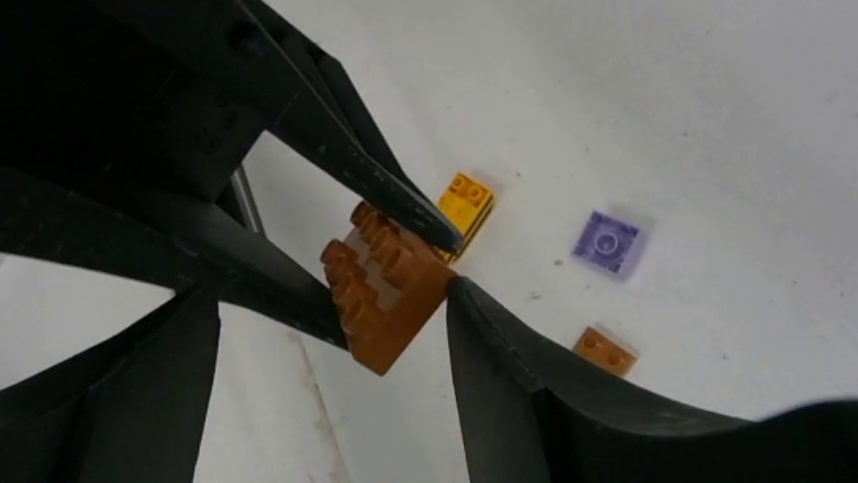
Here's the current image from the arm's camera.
1. Treating the image as a 2D array with row 0 at the bottom, is the yellow-orange lego at (466, 203) in a higher-numbered row than the brown lego at (388, 279)?
Yes
2. If this photo were converted to a disparity image with closer points shown lighter, which would be darker, the yellow-orange lego at (466, 203) or the brown lego at (388, 279)?
The yellow-orange lego
3. If the gripper traveled in a straight line from the camera to each object, which trip would be longer, the yellow-orange lego at (466, 203) or the brown lego at (388, 279)?
The yellow-orange lego
